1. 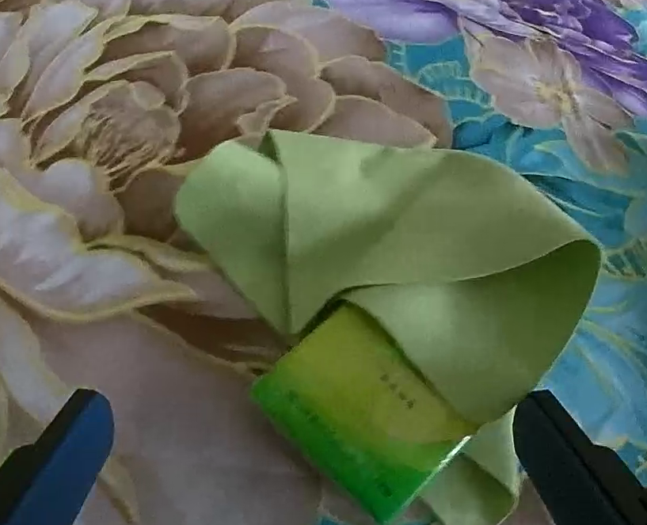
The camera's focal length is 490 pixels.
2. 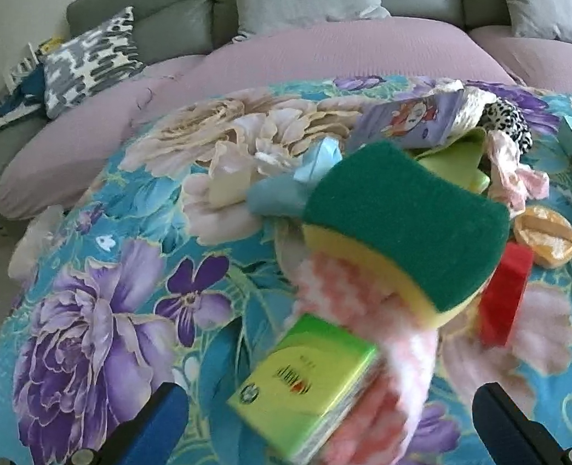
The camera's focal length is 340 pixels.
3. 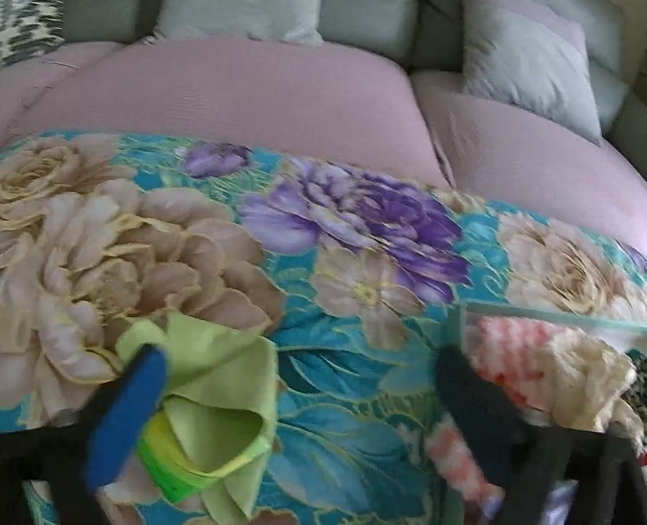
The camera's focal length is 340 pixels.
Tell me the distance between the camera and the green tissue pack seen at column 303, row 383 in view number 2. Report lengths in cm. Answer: About 13.8 centimeters from the camera.
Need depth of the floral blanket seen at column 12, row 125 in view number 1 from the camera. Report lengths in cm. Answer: 16.1 centimeters or so.
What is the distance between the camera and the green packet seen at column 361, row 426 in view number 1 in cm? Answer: Roughly 10.6 centimeters from the viewpoint.
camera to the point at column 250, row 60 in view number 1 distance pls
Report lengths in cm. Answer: The point at column 250, row 60 in view number 1 sits about 19.2 centimeters away.
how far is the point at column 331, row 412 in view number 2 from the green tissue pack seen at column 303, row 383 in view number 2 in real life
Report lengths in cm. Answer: About 1.8 centimeters, straight-line.
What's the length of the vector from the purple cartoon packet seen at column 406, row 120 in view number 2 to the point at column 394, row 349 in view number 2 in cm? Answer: Around 18.9 centimeters, point to point.
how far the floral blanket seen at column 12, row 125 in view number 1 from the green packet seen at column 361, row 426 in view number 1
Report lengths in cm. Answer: My estimate is 17.1 centimeters.
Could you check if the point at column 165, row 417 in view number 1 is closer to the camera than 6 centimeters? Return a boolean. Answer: false
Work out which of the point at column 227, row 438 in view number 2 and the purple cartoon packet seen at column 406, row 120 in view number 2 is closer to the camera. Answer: The nearer one is the point at column 227, row 438 in view number 2.
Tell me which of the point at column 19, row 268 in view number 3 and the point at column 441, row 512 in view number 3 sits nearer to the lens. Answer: The point at column 441, row 512 in view number 3 is nearer.
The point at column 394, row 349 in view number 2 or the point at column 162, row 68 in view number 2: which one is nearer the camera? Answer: The point at column 394, row 349 in view number 2, by the look of it.
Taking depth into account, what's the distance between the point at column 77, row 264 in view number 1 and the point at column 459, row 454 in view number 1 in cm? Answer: My estimate is 12.7 centimeters.
